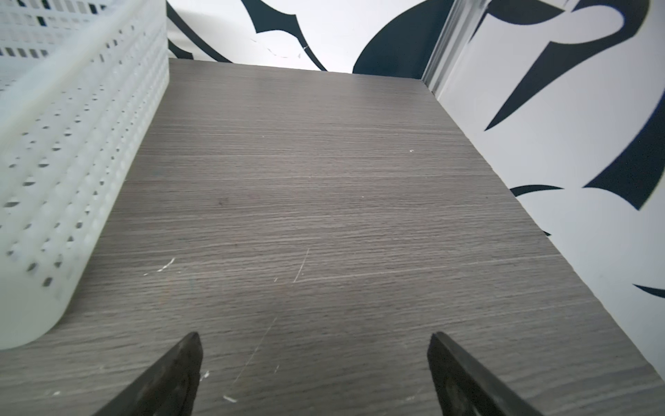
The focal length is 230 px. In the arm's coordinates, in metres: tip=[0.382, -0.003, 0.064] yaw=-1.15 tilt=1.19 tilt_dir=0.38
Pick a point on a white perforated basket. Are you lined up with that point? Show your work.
White perforated basket: pixel (84, 61)
Spot straight below the gripper: (311, 366)
Gap right in the image ~ -0.135 m
Gap up in the image ~ 0.121 m
Image right, in the arm's axes = (cos(yaw), sin(yaw)) = (cos(-1.15), sin(-1.15)) = (0.408, -0.913)
Image up, in the arm's axes = (-sin(yaw), cos(yaw)) = (0.913, 0.408)
Move = gap right * image right + gap up * image up = -0.135 * (0.408, -0.913) + 0.121 * (0.913, 0.408) = (0.055, 0.173) m
New position = tip + move = (0.382, -0.003) + (0.055, 0.173) = (0.437, 0.170) m
Length of the move = sqrt(0.055**2 + 0.173**2) = 0.182 m
Lined up (within 0.02 m)? 0.182 >= 0.02, so no
